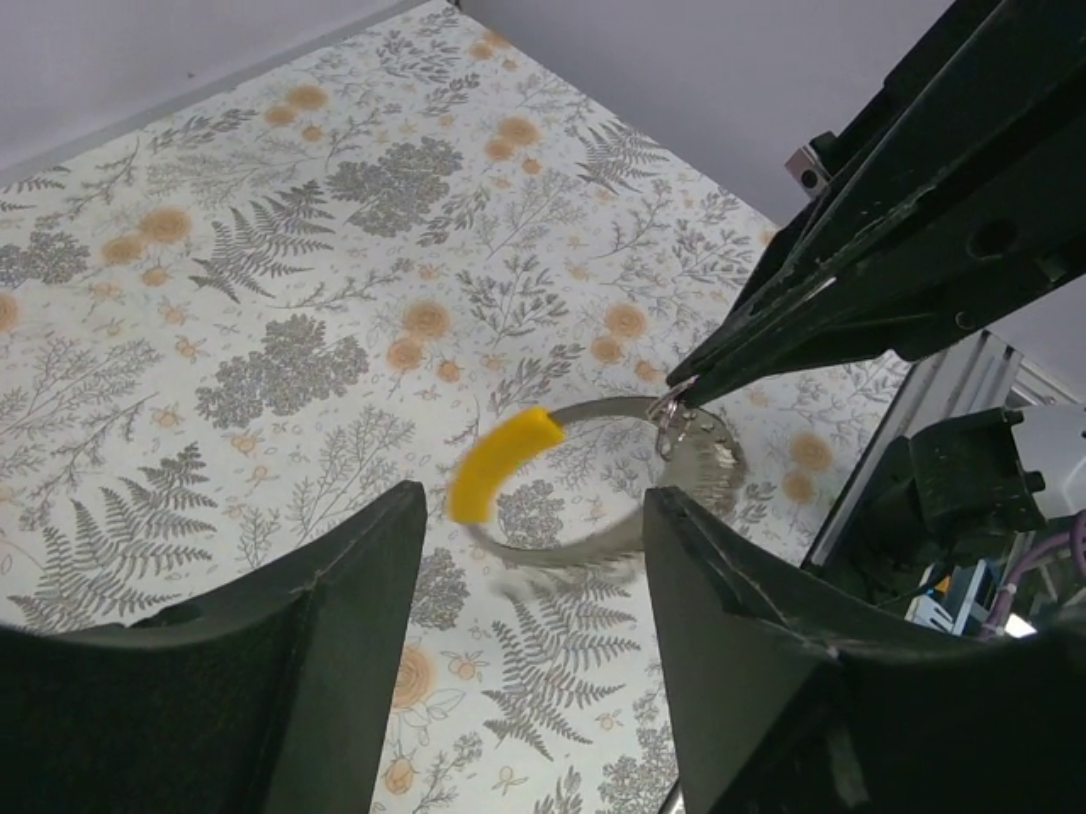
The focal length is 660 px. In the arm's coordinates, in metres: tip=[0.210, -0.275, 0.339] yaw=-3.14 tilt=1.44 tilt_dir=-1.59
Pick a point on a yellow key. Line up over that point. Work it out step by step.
Yellow key: at (501, 462)
Spot straight below the gripper: (428, 712)
Gap right in the picture ≈ -0.002 m
Gap up in the picture ≈ 0.027 m
Picture right, in the arm's axes = (cos(yaw), sin(yaw)) = (cos(-3.14), sin(-3.14)) = (-1.000, -0.002)
Picture up, in the arm's axes = (-sin(yaw), cos(yaw)) = (0.002, -1.000)
Move = gap right × picture right + gap up × picture up = -0.002 × (-1.000, -0.002) + 0.027 × (0.002, -1.000) = (0.002, -0.027) m
Goal = tip + move = (0.210, -0.275) + (0.002, -0.027) = (0.212, -0.302) m
Length of the move = √(0.002² + (-0.027)²) = 0.027 m
Lined up to begin with (within 0.02 m)? 0.027 ≥ 0.02, so no
